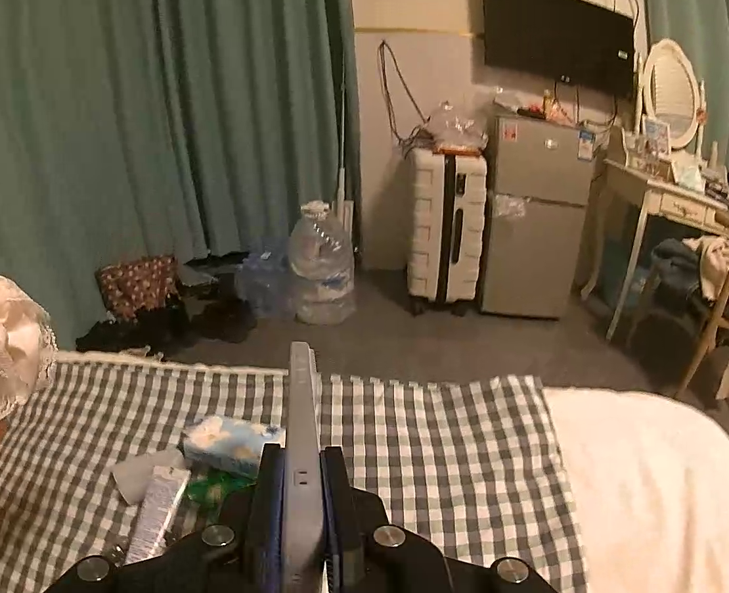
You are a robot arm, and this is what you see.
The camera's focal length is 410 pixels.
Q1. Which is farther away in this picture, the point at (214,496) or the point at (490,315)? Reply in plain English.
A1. The point at (490,315) is farther.

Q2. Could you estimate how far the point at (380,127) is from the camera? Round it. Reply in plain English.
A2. The depth is 1.6 m.

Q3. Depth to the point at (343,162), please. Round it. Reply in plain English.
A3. Looks like 1.8 m.

